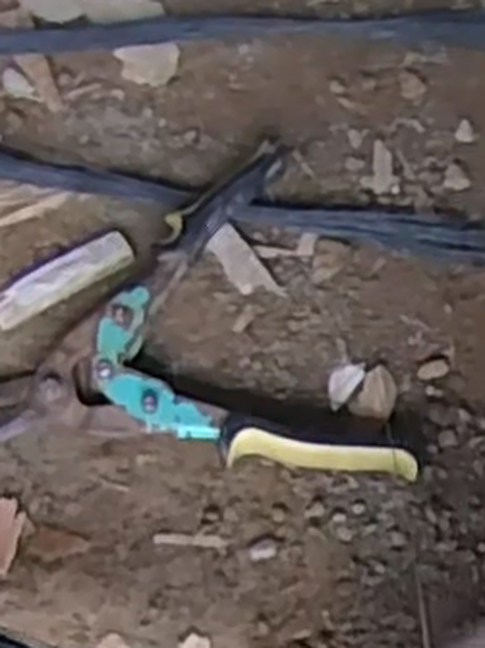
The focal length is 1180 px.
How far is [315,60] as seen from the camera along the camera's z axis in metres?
0.772

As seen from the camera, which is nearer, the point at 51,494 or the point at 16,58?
the point at 51,494

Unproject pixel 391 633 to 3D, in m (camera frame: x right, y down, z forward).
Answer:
(0.072, 0.148, 0.579)

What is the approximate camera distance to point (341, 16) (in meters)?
0.793

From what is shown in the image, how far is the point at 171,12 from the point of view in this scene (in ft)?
2.650

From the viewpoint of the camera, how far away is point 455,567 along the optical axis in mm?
595

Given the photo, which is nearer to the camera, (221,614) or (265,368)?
(221,614)

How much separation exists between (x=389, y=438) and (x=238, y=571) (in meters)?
0.107

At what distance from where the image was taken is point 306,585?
0.594 meters

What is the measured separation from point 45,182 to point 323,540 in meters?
0.278

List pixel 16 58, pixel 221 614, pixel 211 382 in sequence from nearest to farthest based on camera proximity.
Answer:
pixel 221 614, pixel 211 382, pixel 16 58

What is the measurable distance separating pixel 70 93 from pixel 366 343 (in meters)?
0.267

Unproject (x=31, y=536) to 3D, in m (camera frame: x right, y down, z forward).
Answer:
(-0.106, 0.106, 0.610)

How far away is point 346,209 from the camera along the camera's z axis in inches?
27.29

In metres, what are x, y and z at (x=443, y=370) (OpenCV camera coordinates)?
(0.111, 0.025, 0.653)

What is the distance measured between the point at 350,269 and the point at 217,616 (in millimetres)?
215

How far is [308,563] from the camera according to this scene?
0.599 metres

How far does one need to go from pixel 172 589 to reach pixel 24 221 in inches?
9.69

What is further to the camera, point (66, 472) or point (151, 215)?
point (151, 215)

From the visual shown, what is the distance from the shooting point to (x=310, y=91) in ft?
2.513

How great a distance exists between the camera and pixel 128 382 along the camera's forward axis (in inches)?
24.71

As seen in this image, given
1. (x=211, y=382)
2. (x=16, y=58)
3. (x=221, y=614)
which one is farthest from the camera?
(x=16, y=58)

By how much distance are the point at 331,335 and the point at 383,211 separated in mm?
82
